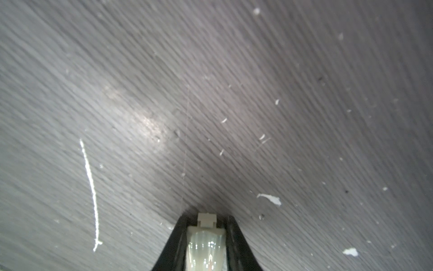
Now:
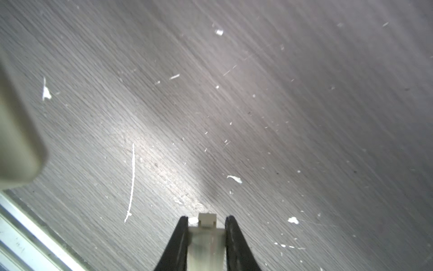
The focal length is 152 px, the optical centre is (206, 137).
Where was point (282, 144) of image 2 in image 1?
[370, 144]
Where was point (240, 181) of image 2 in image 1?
[279, 203]
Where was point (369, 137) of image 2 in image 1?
out of view
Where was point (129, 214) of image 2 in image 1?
[99, 242]
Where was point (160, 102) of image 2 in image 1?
[121, 51]
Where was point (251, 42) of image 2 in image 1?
out of view
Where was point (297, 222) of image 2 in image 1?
[356, 254]
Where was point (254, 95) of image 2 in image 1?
[341, 36]
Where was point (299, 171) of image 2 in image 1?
[386, 188]
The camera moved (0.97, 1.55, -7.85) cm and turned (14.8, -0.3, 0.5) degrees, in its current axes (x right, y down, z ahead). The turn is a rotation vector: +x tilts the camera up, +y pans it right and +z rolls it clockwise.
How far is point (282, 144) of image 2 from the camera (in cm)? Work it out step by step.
Match in image 1: (370, 144)
Lens distortion: small
Corrected for the turn = (370, 144) rotated by (-14.8, 0.3, -0.5) degrees = (380, 183)
Shift in x = 380 - 282 = 98 px
Pixels from centre = 380 - 206 = 174 px
Depth = (focal length * move right - pixels from centre * move ahead) / shift = (152 * 0.97 - 174 * (-7.85)) / 98 = (147.44 - (-1365.9)) / 98 = 1513.34 / 98 = 15.4 cm
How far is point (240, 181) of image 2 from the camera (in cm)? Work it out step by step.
Match in image 1: (279, 203)
Lens distortion: small
Corrected for the turn = (279, 203) rotated by (-14.8, 0.3, -0.5) degrees = (293, 256)
Shift in y = 256 - 181 = 75 px
Pixels from centre = 256 - 137 = 119 px
Depth = (focal length * move down - pixels from centre * move ahead) / shift = (152 * 1.55 - 119 * (-7.85)) / 75 = (235.6 - (-934.15)) / 75 = 1169.75 / 75 = 15.6 cm
